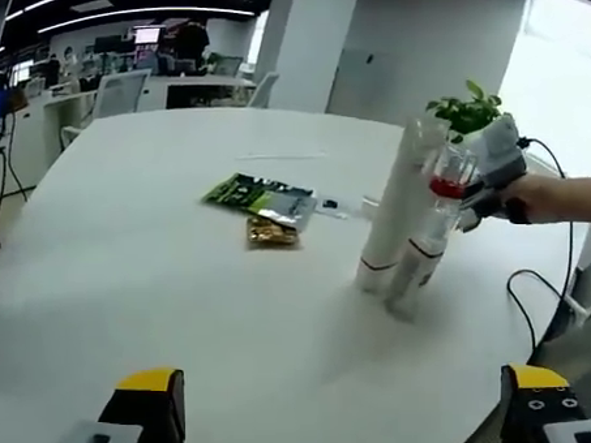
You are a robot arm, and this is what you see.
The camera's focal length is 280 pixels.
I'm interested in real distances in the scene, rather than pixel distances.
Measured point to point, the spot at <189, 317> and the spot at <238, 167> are 0.35 meters apart.
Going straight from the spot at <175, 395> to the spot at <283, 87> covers 3.08 meters.
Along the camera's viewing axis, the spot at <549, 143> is 1.51 meters out.
